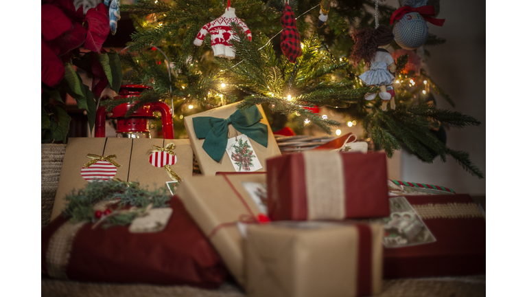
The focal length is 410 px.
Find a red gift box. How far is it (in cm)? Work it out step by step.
Position in the image: (136, 254)
Opposite edges: (42, 251), (218, 256)
Apparent span = sqrt((218 - 42)^2 + (256 - 251)^2) = 176 px
True span ≈ 24.2 cm
Depth = focal length * true span / apparent span = 410 * 24.2 / 176 = 56.4 cm
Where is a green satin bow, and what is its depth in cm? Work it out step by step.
Position in the image: (221, 130)
Opposite edges: (196, 136), (265, 124)
Apparent span = sqrt((265 - 196)^2 + (136 - 124)^2) = 70 px
True span ≈ 15.3 cm
Depth = focal length * true span / apparent span = 410 * 15.3 / 70 = 89.6 cm
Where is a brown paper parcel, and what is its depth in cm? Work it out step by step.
Position in the image: (123, 158)
Opposite edges: (60, 170), (191, 154)
Apparent span = sqrt((191 - 60)^2 + (170 - 154)^2) = 132 px
True span ≈ 27.1 cm
Depth = focal length * true span / apparent span = 410 * 27.1 / 132 = 84.2 cm
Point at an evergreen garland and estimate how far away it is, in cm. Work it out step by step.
Position in the image: (112, 193)
Opposite edges: (66, 205), (169, 197)
Apparent span = sqrt((169 - 66)^2 + (205 - 197)^2) = 103 px
True span ≈ 16.7 cm
Depth = focal length * true span / apparent span = 410 * 16.7 / 103 = 66.5 cm
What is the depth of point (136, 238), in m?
0.565
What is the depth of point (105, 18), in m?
0.800
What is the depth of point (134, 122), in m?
0.903
